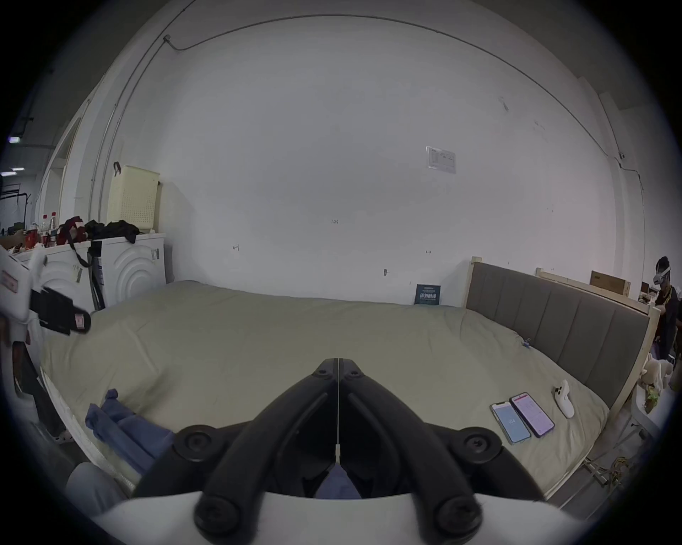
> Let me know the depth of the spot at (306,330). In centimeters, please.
It's about 75.0 cm away.
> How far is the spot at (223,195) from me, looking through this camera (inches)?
I'd say 45.4 in.
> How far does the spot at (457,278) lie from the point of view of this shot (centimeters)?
123.5 cm or so.
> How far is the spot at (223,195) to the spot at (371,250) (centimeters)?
105.6 cm
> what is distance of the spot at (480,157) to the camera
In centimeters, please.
Somewhere near 108.0 cm.
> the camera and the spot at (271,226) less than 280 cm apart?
yes
